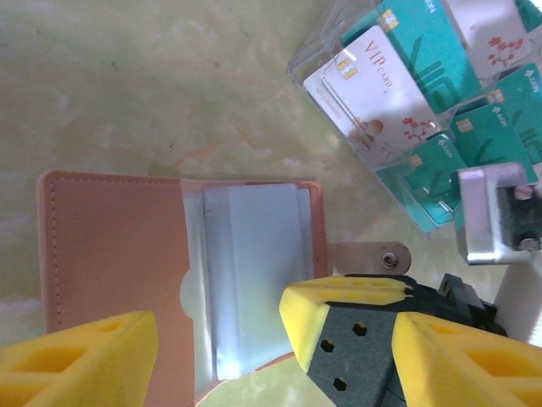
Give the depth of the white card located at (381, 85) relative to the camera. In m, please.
0.209
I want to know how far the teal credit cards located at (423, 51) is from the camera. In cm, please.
20.3
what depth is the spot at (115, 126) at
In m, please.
0.149
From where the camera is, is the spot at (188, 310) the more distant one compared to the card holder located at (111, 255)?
yes
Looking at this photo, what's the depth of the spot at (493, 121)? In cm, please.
23.1
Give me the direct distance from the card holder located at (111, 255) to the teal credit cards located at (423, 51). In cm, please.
20.7
